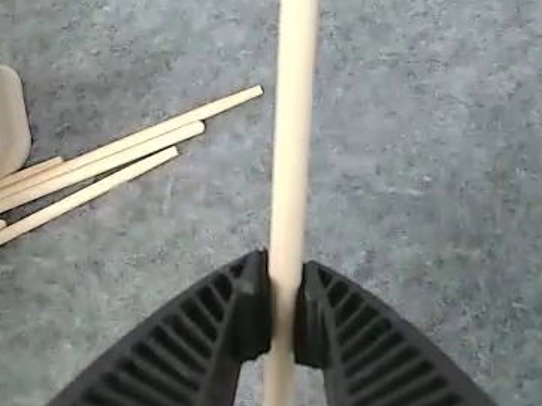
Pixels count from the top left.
is the camera less than 9 inches away from the point at (11, 197)
Answer: No.
Please estimate how far the point at (393, 363) lies from the floor at (156, 236). Say it as you would aloud.
Answer: Eight inches.
depth of the single long chopstick at (299, 36)
Say it as you would aloud.
Answer: Four inches.
distance from the single long chopstick at (299, 36) to the point at (230, 99)? Say it as you would aloud.
Answer: Eight inches.
Is the floor at (156, 236) at a shallower depth than the point at (2, 27)?
Answer: Yes.
What depth would a depth sensor at the camera report for the point at (108, 184)? Say it as you would aloud.
Answer: Twelve inches.
How far off is the point at (393, 363) from whoever took this picture? Say it as you would aloud.
Answer: Four inches.
